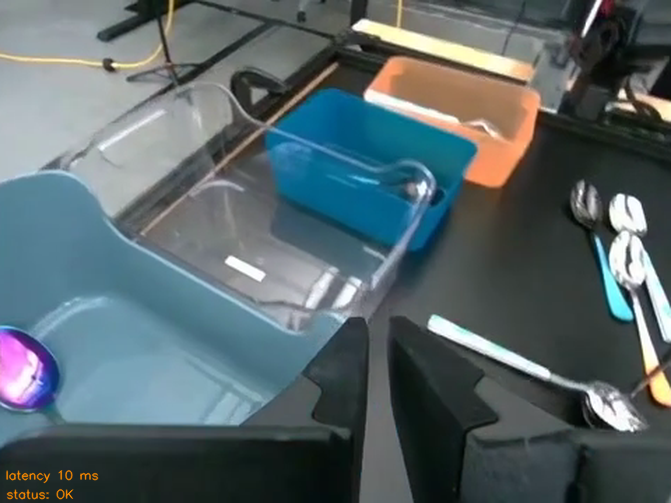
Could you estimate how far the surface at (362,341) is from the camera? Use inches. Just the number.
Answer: 3.5
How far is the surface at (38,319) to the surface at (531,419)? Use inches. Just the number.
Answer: 15.3
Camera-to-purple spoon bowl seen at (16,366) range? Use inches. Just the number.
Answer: 11.8
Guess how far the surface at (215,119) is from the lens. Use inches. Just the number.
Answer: 18.1
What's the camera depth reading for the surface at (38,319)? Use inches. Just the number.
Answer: 13.7
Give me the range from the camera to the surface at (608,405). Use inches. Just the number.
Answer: 13.0
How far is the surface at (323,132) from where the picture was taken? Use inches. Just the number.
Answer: 20.7
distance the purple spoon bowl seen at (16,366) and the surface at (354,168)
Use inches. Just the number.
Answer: 11.6
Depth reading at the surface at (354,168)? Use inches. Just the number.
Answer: 15.7
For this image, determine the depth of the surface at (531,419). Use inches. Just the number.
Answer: 2.3
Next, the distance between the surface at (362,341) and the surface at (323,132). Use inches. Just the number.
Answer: 18.2
